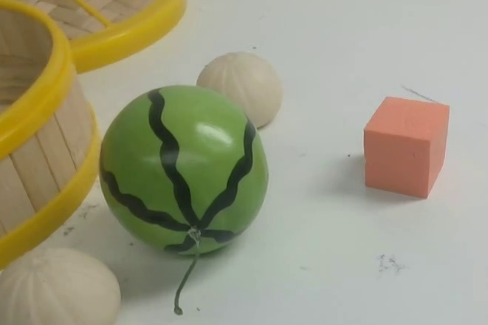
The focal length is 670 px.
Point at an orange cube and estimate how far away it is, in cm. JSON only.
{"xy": [405, 130], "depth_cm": 32.3}
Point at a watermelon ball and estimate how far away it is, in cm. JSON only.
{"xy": [182, 159], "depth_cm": 27.1}
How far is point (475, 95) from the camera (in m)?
0.404
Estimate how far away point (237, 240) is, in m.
0.327
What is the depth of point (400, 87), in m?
0.420
